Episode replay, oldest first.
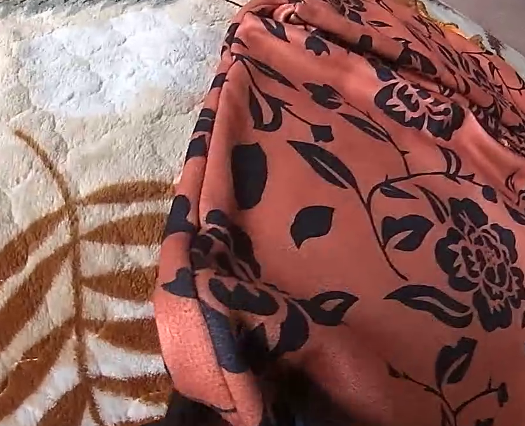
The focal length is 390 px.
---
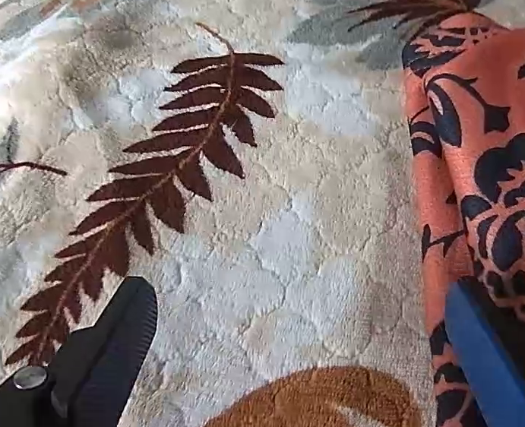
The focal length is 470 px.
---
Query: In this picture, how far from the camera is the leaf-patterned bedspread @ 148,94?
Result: The depth is 24.7 cm.
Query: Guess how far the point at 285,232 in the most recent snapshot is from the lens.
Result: Roughly 20.0 cm.
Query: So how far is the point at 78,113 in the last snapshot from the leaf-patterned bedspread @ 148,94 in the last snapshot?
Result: 4.1 cm
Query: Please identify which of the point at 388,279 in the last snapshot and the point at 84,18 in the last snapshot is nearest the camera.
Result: The point at 388,279 in the last snapshot is closer.
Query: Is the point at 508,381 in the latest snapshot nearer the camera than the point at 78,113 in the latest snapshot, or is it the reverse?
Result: I'd say the point at 508,381 in the latest snapshot.
